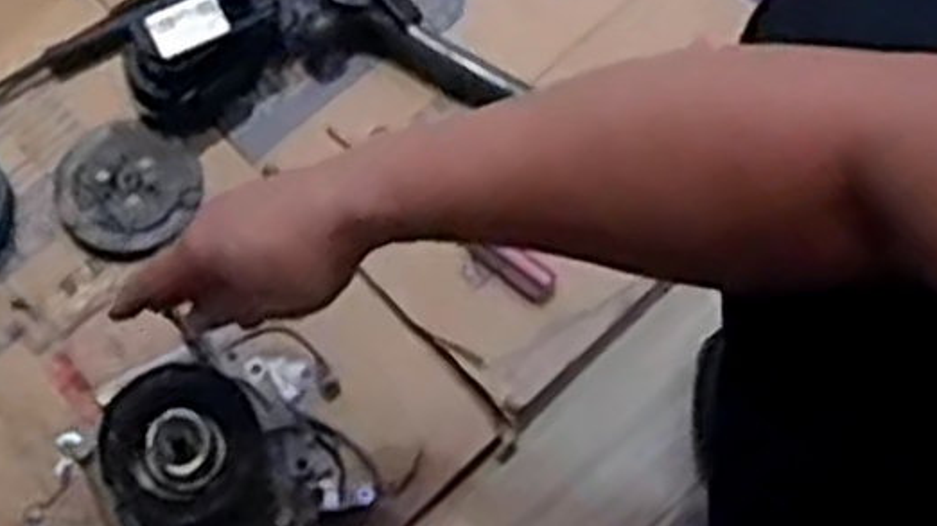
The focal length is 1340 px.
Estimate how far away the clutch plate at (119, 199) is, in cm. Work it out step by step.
Endpoints: (52, 190), (204, 190)
Actual size ≈ 10.7 cm
Size in pixels = 204 − 52 = 152 px
Distance from the camera = focal length × actual size ÷ size in pixels = 1340 × 10.7 ÷ 152 = 94.3 cm
